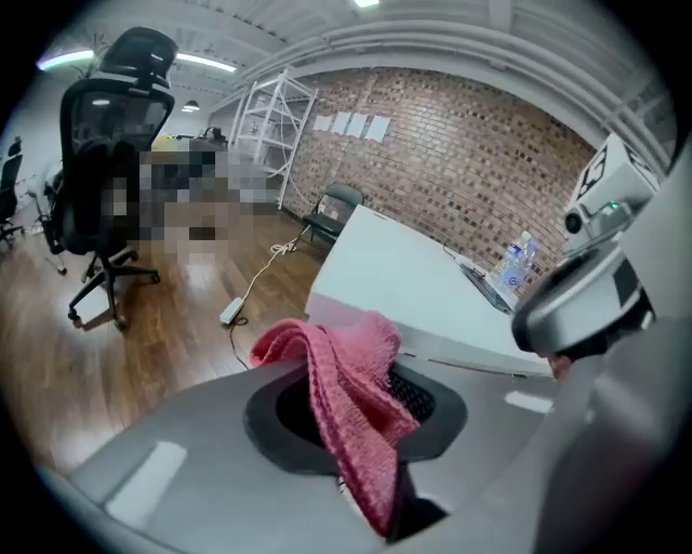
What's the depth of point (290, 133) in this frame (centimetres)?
Depth: 202.6 cm.
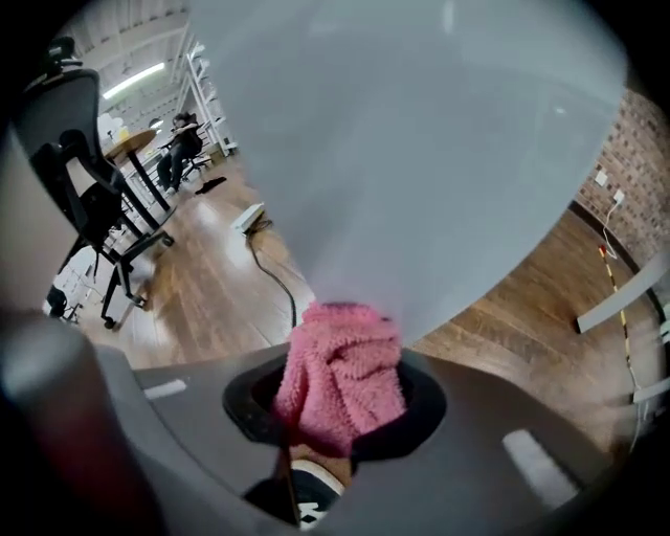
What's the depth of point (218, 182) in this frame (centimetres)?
Depth: 107.5 cm.
